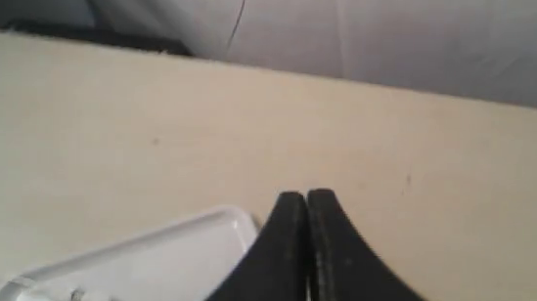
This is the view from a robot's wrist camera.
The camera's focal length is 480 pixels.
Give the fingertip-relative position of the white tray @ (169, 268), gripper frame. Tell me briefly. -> Should be 13.5 cm left, 26.8 cm down and 31.0 cm forward.
